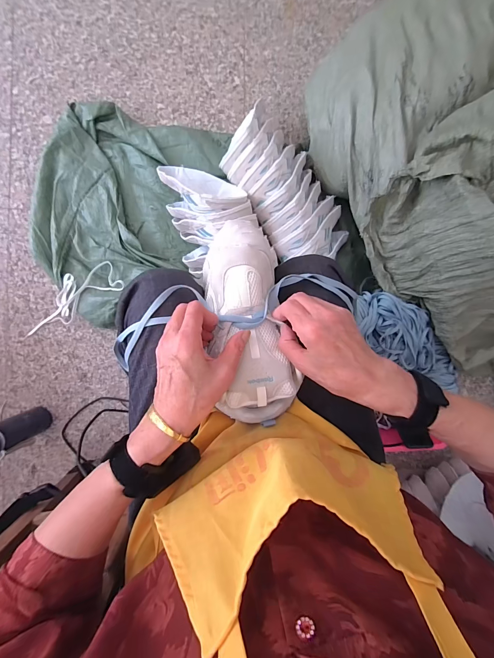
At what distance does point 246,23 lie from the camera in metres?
0.844

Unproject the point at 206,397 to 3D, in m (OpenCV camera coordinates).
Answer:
(-0.040, 0.068, 0.294)

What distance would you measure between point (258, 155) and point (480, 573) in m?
0.767

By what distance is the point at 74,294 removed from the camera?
740 millimetres

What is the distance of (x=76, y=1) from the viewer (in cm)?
79.8

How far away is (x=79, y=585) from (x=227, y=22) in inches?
48.98

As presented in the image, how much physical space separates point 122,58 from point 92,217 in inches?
17.76

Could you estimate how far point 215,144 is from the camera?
81.5cm

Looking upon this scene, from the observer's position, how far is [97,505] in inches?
10.58

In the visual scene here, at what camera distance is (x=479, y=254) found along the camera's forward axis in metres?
0.553

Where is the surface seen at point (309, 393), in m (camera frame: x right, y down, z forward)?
(0.084, 0.087, 0.399)

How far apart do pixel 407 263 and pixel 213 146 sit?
0.590 metres

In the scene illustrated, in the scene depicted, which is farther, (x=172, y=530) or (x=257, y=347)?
(x=257, y=347)

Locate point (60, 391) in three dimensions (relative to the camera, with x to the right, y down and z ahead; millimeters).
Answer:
(-481, 160, 763)

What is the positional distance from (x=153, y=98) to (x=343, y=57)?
0.499 m

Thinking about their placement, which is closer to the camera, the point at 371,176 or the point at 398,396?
the point at 398,396

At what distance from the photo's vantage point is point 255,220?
2.424ft

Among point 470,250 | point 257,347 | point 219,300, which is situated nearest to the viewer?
point 257,347

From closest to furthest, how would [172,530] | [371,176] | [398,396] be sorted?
[172,530] < [398,396] < [371,176]

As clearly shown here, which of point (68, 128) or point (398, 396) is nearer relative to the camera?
point (398, 396)

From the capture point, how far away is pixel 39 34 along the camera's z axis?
0.785 meters

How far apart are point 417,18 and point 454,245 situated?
1.617ft

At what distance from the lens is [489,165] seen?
1.836 ft
